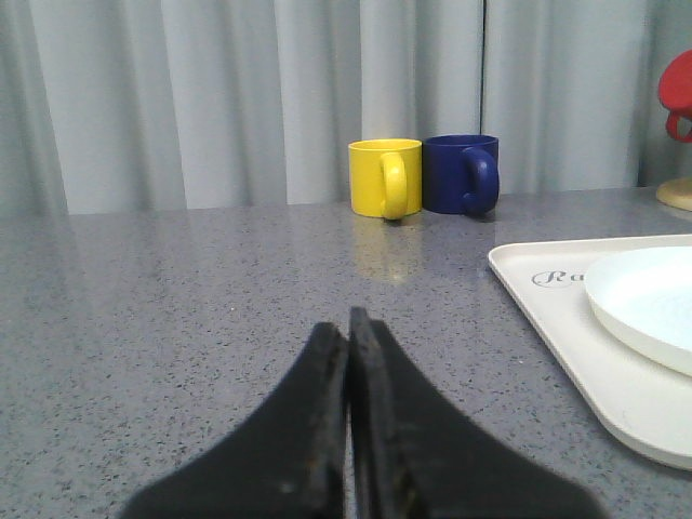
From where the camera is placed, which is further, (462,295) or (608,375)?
(462,295)

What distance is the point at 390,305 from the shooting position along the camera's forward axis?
0.391m

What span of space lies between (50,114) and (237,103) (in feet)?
0.770

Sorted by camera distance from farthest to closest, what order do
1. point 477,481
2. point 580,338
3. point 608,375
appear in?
point 580,338 → point 608,375 → point 477,481

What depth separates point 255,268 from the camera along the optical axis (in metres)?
0.481

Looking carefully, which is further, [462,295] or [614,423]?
[462,295]

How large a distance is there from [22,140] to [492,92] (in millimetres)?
616

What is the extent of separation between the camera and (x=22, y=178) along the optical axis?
2.375 ft

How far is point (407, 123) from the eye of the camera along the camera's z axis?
0.688 meters

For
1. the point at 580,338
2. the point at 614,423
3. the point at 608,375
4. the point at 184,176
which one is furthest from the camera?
the point at 184,176

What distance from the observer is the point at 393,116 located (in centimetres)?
67.7

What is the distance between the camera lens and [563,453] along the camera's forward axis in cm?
23.8

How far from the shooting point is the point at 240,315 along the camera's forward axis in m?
0.392

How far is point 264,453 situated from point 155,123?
0.719m

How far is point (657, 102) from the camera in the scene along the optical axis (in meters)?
0.677

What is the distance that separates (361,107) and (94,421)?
1.682 feet

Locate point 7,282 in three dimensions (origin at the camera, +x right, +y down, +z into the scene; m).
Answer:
(-0.309, 0.043, 0.485)

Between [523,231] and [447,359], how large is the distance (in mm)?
266

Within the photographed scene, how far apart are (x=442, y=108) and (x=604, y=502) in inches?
21.05

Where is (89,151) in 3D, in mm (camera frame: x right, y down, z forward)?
(-338, -109, 700)

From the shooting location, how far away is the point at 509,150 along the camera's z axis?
27.03 inches

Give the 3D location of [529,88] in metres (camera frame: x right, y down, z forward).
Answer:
(0.228, -0.184, 0.667)
